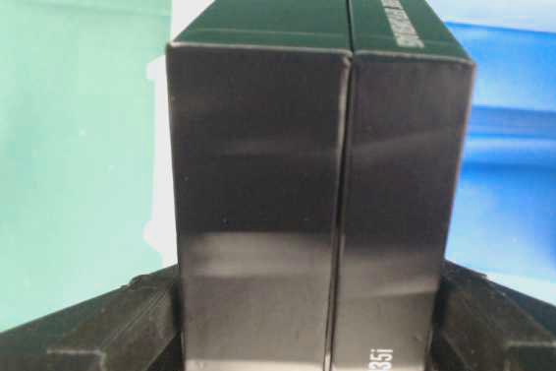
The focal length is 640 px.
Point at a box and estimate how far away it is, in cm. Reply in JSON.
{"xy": [314, 246], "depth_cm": 11.0}
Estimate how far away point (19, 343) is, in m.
0.09
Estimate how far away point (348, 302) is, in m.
0.12
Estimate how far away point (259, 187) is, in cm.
10.4
